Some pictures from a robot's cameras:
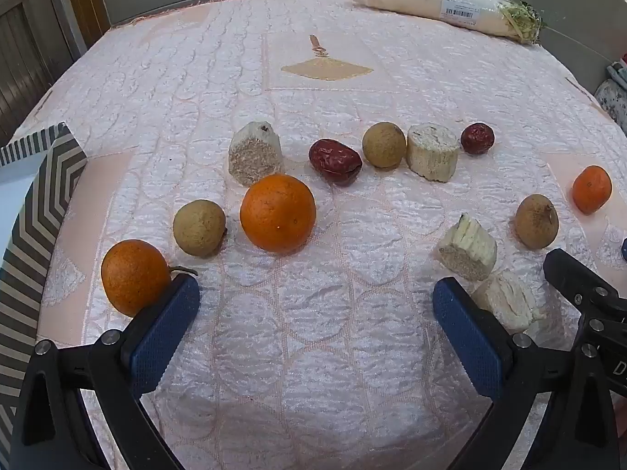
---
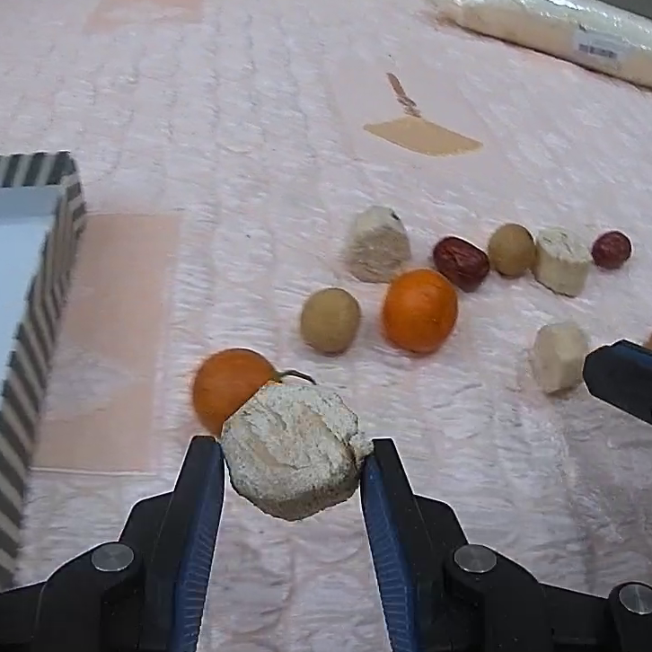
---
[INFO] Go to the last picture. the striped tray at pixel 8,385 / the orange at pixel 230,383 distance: 0.07m
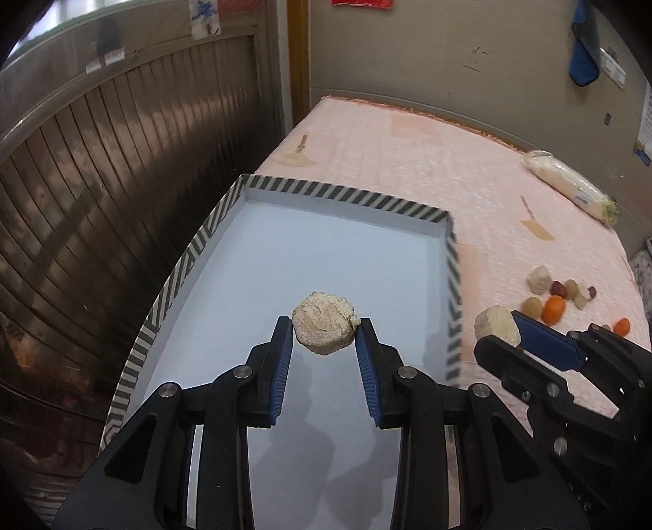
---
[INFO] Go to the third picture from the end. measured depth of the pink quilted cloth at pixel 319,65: 0.22m
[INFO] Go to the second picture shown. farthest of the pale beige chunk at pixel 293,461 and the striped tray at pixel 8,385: the striped tray
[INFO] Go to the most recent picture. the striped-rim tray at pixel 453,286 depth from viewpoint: 0.18m
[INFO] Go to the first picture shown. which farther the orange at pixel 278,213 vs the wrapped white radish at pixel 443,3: the wrapped white radish
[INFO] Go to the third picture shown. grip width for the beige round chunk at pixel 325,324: 0.03m
